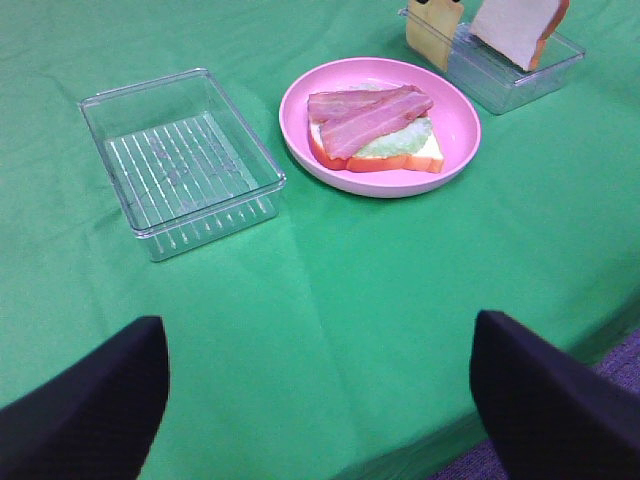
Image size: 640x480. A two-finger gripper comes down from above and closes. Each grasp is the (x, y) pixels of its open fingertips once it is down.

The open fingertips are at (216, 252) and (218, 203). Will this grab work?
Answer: Yes

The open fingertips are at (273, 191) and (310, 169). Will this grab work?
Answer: No

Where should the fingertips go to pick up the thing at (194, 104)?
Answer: [[225, 154], [261, 134]]

